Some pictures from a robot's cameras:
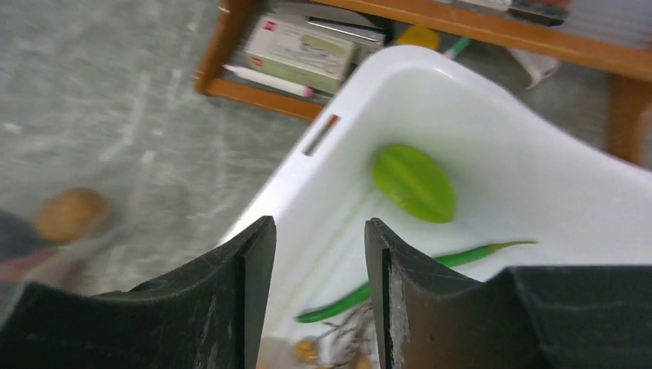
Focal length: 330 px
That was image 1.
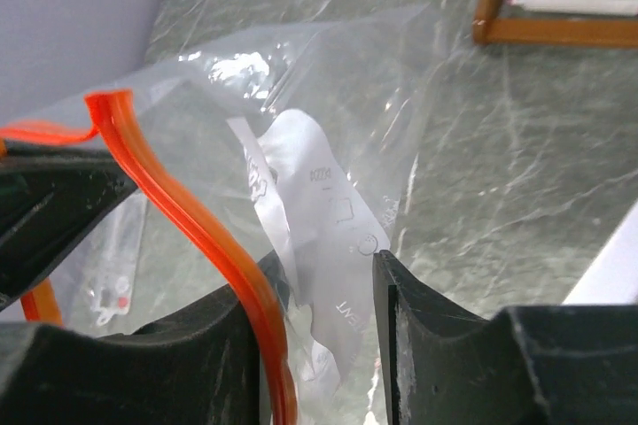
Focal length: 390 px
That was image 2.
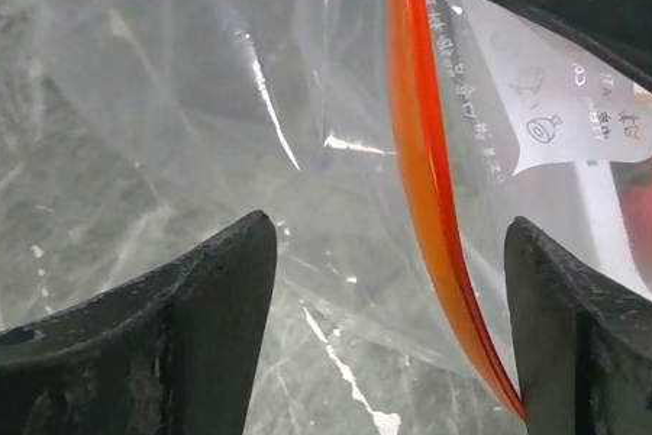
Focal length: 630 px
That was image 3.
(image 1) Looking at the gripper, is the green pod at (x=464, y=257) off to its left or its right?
right
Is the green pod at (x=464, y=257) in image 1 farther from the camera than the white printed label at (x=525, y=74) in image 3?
yes
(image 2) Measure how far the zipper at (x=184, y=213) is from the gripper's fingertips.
~0.066m
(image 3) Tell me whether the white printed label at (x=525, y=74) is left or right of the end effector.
right
